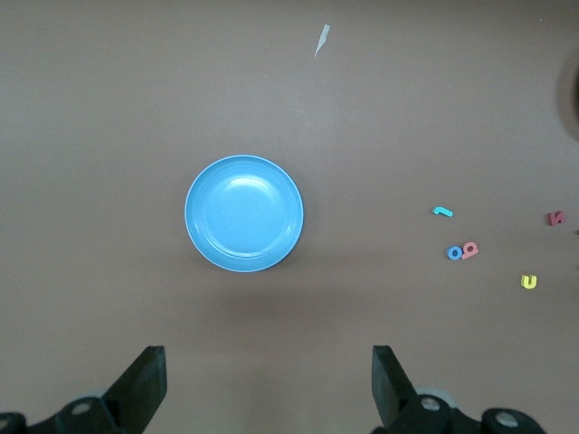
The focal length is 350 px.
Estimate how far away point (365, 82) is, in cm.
58.6
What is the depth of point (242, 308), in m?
0.632
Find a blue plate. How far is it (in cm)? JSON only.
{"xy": [244, 207], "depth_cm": 60.1}
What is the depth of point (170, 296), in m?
0.627
